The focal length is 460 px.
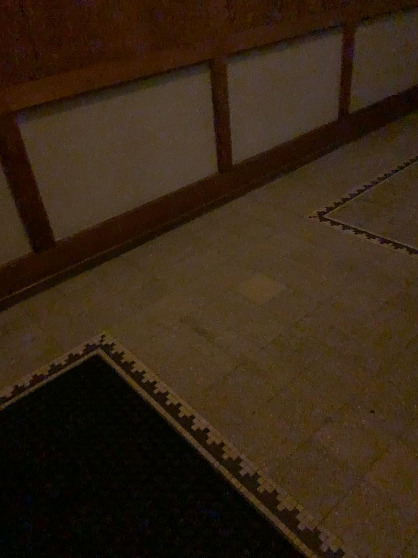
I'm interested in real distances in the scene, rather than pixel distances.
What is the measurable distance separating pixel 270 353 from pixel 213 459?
21.0 inches

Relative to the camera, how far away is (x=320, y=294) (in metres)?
2.20

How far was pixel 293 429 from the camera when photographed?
159cm

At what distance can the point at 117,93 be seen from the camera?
2314 millimetres

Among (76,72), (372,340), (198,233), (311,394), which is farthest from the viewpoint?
(198,233)

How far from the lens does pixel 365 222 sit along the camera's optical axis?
271cm

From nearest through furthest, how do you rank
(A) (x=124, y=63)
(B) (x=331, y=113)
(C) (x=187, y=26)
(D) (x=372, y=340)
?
1. (D) (x=372, y=340)
2. (A) (x=124, y=63)
3. (C) (x=187, y=26)
4. (B) (x=331, y=113)

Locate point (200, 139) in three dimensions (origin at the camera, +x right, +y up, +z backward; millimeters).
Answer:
(-47, 805, -2797)

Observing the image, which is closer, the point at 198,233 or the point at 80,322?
the point at 80,322

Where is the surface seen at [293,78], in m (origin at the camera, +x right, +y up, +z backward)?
(0.58, 1.30, -3.11)

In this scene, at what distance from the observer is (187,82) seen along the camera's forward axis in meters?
2.57

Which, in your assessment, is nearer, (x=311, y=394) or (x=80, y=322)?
(x=311, y=394)

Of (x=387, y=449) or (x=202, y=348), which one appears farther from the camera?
(x=202, y=348)

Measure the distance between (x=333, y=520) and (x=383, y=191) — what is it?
2235 mm

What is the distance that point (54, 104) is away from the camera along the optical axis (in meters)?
2.12

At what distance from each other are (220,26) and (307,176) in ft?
3.95

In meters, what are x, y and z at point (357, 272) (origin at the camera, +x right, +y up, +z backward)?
(0.74, 0.00, -2.32)

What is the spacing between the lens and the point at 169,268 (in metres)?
2.50

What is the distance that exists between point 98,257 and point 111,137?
65 centimetres

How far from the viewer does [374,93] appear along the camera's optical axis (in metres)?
3.82

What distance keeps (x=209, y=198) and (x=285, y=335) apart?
1290 millimetres

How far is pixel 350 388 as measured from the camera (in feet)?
5.64

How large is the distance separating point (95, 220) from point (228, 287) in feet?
2.71
